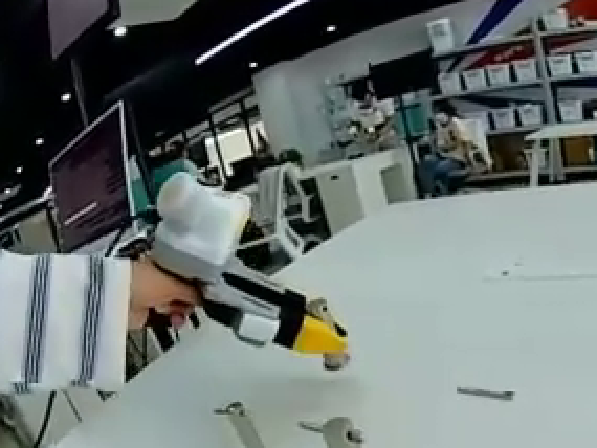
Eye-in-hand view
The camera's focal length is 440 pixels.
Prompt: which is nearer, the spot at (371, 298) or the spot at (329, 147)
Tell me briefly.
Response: Should be the spot at (371, 298).

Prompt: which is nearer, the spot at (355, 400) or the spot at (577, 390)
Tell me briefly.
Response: Should be the spot at (577, 390).

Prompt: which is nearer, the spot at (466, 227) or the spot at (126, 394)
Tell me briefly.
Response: Should be the spot at (126, 394).

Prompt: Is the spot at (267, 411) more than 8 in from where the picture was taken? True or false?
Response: True.

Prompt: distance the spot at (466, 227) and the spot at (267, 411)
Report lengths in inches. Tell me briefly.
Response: It's about 22 in.

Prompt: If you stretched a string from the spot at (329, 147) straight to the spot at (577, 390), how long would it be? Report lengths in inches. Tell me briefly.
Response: 239 in or so.

